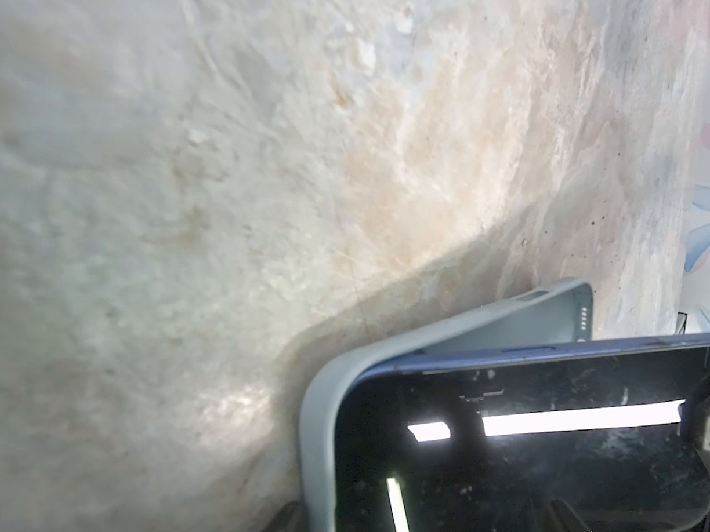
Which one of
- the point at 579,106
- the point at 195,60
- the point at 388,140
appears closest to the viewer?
the point at 195,60

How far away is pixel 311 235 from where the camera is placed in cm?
9.2

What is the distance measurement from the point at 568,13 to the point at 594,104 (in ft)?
0.158

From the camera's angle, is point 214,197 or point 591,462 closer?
point 214,197

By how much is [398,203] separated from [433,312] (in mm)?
36

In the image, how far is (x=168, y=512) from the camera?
79mm

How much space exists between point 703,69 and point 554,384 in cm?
45.3

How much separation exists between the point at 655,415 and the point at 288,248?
129 mm

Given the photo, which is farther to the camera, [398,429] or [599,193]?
[599,193]

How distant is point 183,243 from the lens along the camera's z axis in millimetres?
76

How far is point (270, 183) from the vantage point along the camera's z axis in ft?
0.279

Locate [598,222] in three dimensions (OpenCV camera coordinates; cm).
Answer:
(14.4, -2.4, 21.1)

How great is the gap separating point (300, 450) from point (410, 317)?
45mm

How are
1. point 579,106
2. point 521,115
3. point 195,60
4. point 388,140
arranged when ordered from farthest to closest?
point 579,106 → point 521,115 → point 388,140 → point 195,60

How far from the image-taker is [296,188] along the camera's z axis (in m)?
0.089

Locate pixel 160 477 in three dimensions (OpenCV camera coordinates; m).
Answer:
(-0.035, 0.037, 0.077)

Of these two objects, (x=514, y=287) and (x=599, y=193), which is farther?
(x=599, y=193)

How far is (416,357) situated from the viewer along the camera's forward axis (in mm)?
100

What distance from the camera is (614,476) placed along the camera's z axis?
0.372 feet

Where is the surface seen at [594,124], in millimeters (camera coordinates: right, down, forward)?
(125, -70, 190)

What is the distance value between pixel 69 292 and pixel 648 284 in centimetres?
40.6

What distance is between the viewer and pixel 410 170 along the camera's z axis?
10.9 centimetres

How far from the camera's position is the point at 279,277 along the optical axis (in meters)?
0.088
